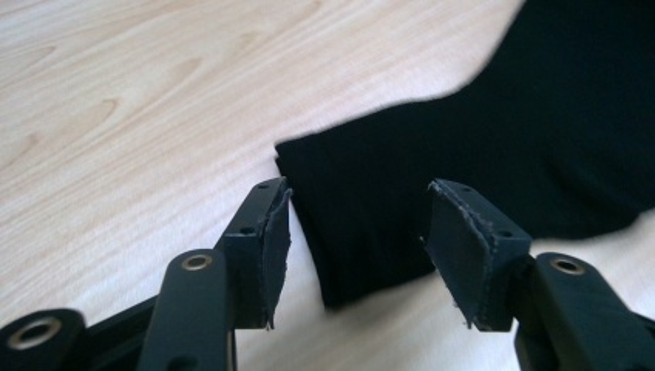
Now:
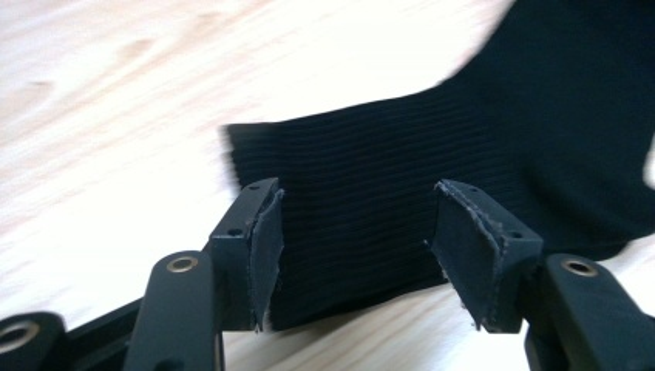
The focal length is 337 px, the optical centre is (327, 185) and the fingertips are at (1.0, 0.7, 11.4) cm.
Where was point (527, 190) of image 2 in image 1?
[546, 177]
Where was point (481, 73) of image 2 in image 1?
[497, 78]
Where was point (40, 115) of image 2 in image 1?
[111, 127]
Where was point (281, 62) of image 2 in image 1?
[318, 73]
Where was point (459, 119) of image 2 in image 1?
[480, 119]
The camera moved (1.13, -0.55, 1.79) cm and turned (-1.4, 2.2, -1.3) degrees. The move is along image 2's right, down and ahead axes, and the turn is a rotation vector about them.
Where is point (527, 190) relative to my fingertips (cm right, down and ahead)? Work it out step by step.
Match in image 1: (546, 177)
Lens distortion: small, but the parallax is too slight for a reliable depth
Estimated depth ≈ 12.9 cm
Right of the camera = (x − centre x) × depth ÷ focal length = (527 − 327) × 12.9 ÷ 337 = 7.7 cm
Down from the camera = (y − centre y) × depth ÷ focal length = (190 − 185) × 12.9 ÷ 337 = 0.2 cm
Offset = (right, down, depth) − fingertips = (7.7, 0.2, 12.9) − (1.0, 0.7, 11.4) = (6.7, -0.5, 1.5) cm
Is that point where the fingertips would close? no
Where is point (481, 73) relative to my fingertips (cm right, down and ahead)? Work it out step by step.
Match in image 1: (497, 78)
Lens distortion: small
With the camera's turn undone = (497, 78) rotated by (1.4, -2.2, 1.3) degrees = (485, 75)
Shift in x = 485 − 481 = 4 px, too small to triangulate
Estimated depth ≈ 16.2 cm
Right of the camera = (x − centre x) × depth ÷ focal length = (481 − 327) × 16.2 ÷ 337 = 7.4 cm
Down from the camera = (y − centre y) × depth ÷ focal length = (73 − 185) × 16.2 ÷ 337 = -5.4 cm
Offset = (right, down, depth) − fingertips = (7.4, -5.4, 16.2) − (1.0, 0.7, 11.4) = (6.4, -6.1, 4.8) cm
Is that point where the fingertips would close? no
